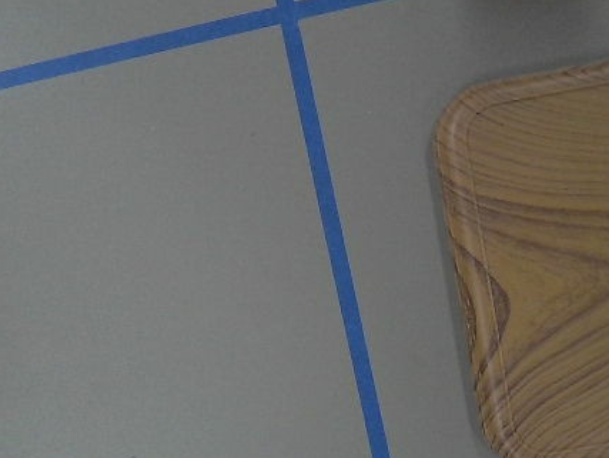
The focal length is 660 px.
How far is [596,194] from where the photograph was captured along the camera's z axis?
0.366 meters

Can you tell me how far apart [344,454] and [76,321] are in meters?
0.175

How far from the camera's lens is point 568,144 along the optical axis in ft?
1.203

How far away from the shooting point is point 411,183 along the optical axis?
1.251ft

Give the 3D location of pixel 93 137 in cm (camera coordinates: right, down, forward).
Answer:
(-12.2, -5.3, 38.1)

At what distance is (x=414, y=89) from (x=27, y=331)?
0.866 ft

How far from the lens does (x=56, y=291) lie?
38.0cm

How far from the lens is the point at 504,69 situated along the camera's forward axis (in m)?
0.382

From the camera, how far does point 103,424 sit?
0.380 metres

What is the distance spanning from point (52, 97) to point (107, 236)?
0.086 m

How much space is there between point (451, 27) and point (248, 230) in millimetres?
160

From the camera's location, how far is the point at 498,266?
14.40 inches

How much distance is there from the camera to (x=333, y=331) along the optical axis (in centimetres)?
38.1

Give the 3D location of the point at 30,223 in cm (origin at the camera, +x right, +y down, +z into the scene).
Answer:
(-16.0, -0.3, 38.1)

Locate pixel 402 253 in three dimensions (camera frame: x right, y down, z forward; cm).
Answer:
(5.6, 1.4, 38.1)

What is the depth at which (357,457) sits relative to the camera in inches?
14.98

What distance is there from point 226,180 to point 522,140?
0.164m

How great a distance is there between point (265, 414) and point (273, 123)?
168mm
